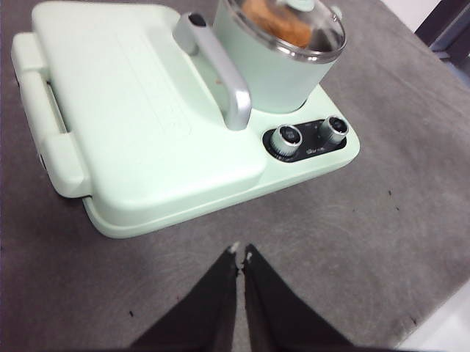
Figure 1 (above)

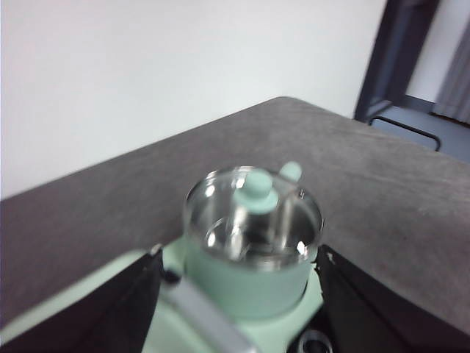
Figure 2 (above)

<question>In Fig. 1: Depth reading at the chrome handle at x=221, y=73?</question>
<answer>312 millimetres</answer>
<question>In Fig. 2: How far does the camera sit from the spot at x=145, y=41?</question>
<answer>643 millimetres</answer>
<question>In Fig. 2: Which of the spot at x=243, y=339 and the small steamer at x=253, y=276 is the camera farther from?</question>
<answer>The small steamer at x=253, y=276</answer>
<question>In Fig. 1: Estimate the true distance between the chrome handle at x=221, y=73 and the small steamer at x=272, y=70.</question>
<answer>75 millimetres</answer>
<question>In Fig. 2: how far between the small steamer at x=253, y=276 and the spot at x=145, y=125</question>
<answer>513 millimetres</answer>
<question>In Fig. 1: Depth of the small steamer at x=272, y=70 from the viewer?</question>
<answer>362 millimetres</answer>
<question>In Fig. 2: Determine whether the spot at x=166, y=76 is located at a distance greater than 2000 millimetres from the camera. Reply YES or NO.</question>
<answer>NO</answer>
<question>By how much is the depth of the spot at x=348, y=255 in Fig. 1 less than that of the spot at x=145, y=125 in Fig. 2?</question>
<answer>321 millimetres</answer>
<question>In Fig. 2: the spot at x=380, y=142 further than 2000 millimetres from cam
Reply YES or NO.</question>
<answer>NO</answer>
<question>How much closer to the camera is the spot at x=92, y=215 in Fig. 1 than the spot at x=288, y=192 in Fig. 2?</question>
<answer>142 millimetres</answer>
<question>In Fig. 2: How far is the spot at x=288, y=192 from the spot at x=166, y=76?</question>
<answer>438 millimetres</answer>
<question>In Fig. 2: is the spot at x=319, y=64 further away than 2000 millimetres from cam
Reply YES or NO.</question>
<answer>NO</answer>
